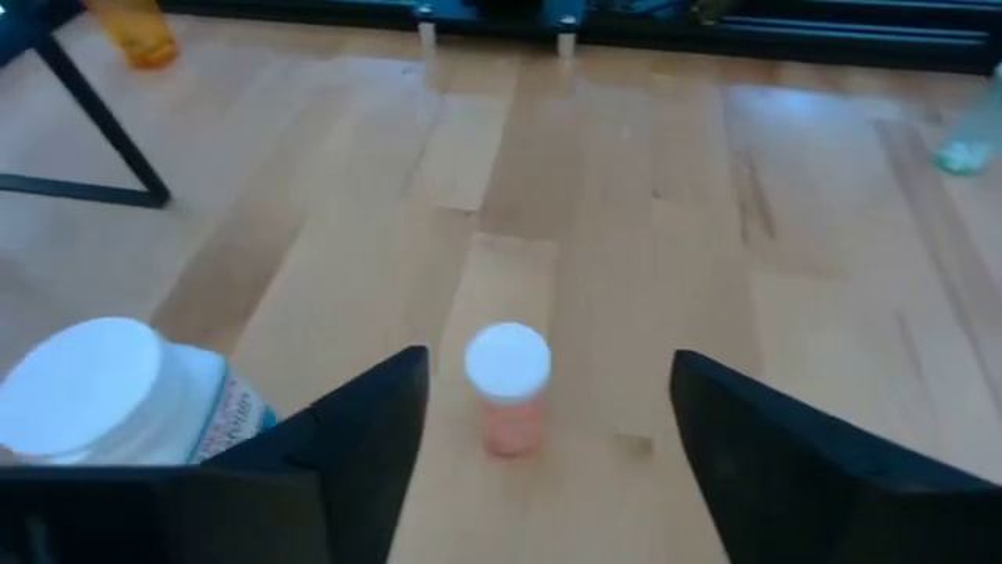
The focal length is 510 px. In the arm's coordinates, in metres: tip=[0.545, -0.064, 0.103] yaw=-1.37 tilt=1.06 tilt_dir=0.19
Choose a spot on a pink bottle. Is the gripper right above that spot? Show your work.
Pink bottle: pixel (508, 387)
Going straight down, the gripper lands at: (530, 517)
Offset right in the image ≈ -0.009 m
Offset up in the image ≈ 0.020 m
Image right, in the arm's axes = (cos(yaw), sin(yaw)) = (cos(-1.37), sin(-1.37)) = (0.199, -0.980)
Image up, in the arm's axes = (-sin(yaw), cos(yaw)) = (0.980, 0.199)
Move = offset right × image right + offset up × image up = -0.009 × (0.199, -0.980) + 0.020 × (0.980, 0.199) = (0.018, 0.013) m
Goal = tip + move = (0.545, -0.064) + (0.018, 0.013) = (0.563, -0.051) m
Distance to move = √(0.018² + 0.013²) = 0.022 m
Lined up (within 0.02 m)? 0.022 ≥ 0.02, so no
